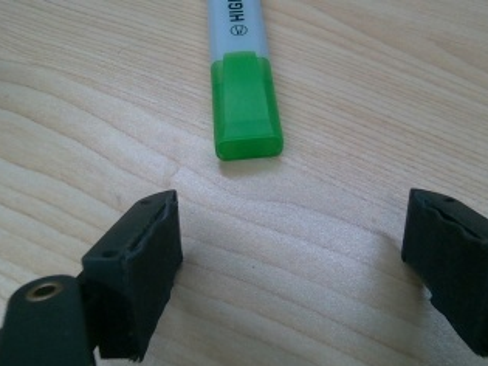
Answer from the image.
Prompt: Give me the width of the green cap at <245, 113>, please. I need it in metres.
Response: 0.022

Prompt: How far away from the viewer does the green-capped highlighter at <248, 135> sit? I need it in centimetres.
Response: 11.6

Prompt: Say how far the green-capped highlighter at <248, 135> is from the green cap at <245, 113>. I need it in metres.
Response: 0.009

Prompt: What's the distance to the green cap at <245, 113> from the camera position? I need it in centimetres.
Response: 11.9

